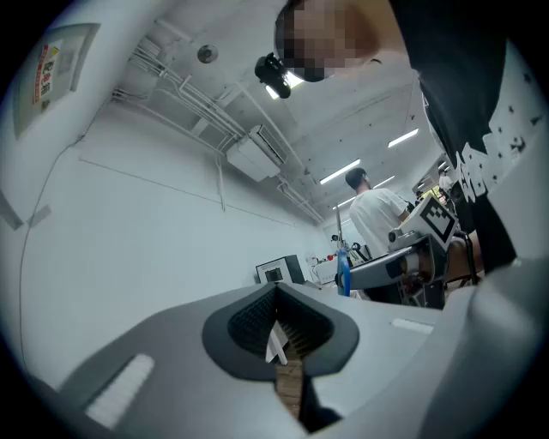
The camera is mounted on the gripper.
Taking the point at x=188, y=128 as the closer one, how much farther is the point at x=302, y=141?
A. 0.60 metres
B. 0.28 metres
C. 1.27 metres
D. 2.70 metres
C
